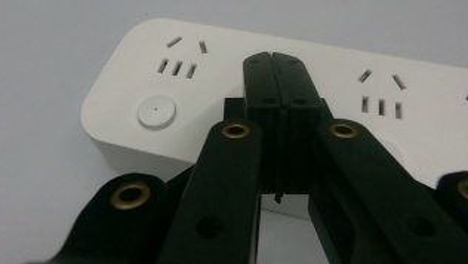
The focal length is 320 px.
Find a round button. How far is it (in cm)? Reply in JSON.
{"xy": [156, 109], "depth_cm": 12.4}
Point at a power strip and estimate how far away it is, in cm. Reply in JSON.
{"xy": [455, 119], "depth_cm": 12.2}
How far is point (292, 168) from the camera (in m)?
0.086
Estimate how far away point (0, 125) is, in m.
0.157
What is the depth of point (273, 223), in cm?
12.8
